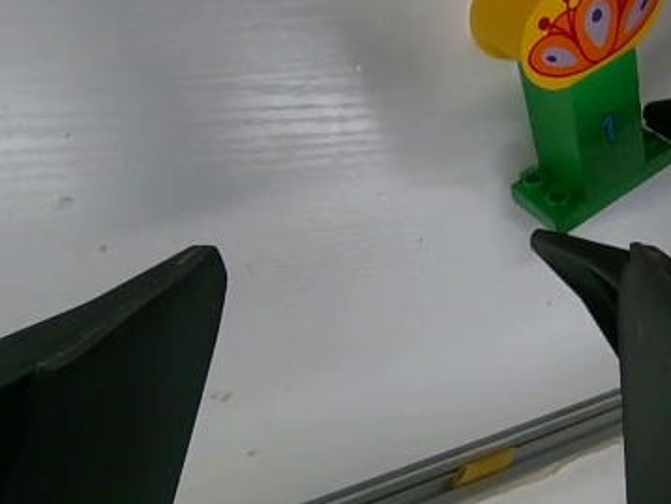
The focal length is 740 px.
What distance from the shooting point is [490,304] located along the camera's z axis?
0.343 m

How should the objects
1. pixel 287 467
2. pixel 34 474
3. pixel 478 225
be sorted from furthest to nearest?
1. pixel 287 467
2. pixel 478 225
3. pixel 34 474

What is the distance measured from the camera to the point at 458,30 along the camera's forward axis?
252 millimetres

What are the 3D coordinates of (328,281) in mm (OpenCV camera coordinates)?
(-2, 11, 292)

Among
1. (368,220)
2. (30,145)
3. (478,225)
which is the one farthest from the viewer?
(478,225)

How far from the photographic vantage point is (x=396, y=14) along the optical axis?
23.9 centimetres

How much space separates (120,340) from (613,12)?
0.664 ft

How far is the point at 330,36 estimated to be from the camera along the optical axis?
0.233 meters

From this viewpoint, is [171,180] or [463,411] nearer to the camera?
[171,180]

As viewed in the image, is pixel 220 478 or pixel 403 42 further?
pixel 220 478

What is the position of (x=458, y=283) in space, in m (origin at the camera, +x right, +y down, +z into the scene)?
(0.055, 0.014, 0.325)

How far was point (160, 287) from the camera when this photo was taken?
0.120 m

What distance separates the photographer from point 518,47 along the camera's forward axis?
0.229m

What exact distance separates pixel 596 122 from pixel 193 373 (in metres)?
0.189

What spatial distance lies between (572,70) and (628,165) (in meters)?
0.062

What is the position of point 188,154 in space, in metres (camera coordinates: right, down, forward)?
(-0.046, -0.031, 0.236)

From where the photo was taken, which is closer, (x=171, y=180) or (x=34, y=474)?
(x=34, y=474)

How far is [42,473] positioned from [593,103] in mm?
225

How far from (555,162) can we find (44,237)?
18.7 cm

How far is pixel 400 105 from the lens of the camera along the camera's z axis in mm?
259

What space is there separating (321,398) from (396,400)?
4.3 cm

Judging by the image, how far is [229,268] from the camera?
10.55 inches

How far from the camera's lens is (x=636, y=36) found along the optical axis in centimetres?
24.7
